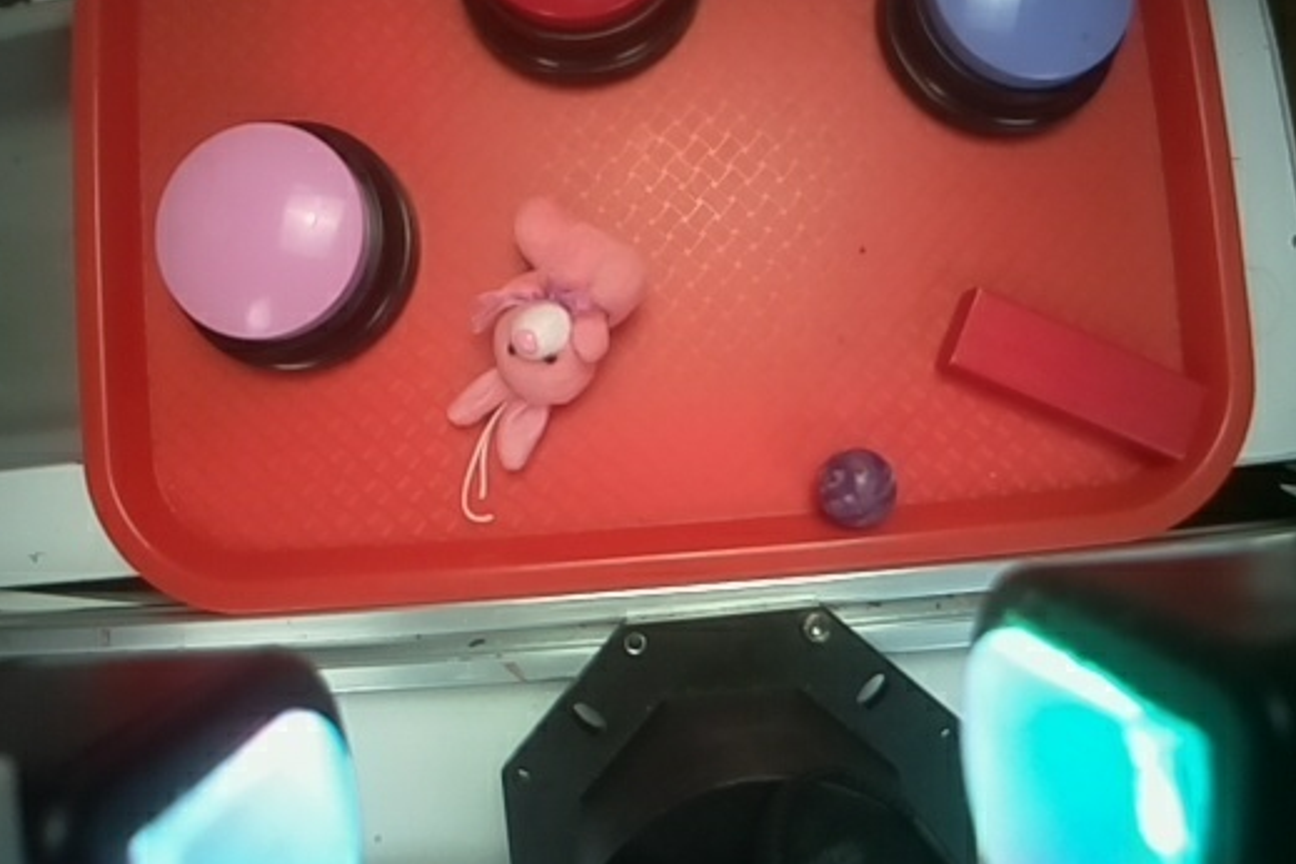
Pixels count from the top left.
Question: In pixel coordinates, is x of the pink plush toy minus x of the pink-domed button located at (278,238) positive or negative?
[A] positive
[B] negative
Answer: [A] positive

Question: Would the pink plush toy have to shift right in the image to move horizontally toward the flat red block located at (1070,370)?
[A] yes
[B] no
Answer: [A] yes

Question: Which half of the photo would a careless crop have to discard to lose the flat red block located at (1070,370), left or right?
[A] right
[B] left
Answer: [A] right

Question: If a marble started at the pink-domed button located at (278,238) and rolled straight toward the left edge of the photo, would it cross the photo's centre line?
[A] no
[B] yes
Answer: [A] no

